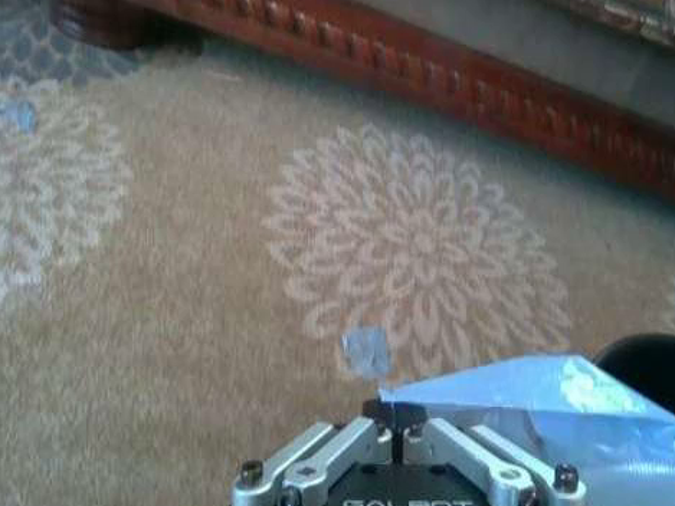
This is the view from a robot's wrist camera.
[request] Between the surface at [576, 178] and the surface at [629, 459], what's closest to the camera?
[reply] Should be the surface at [629, 459].
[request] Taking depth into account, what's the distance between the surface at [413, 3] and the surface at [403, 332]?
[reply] Roughly 14.0 inches in a straight line.
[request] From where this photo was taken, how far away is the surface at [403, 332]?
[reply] Approximately 22.0 inches.
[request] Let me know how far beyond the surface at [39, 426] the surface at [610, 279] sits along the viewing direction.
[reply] Around 12.5 inches deeper.
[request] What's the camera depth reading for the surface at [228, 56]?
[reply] 32.6 inches, roughly.
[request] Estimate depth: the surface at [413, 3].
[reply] I'd say 26.0 inches.
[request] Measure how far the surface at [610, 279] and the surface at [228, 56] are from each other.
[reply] It's about 27.6 inches.
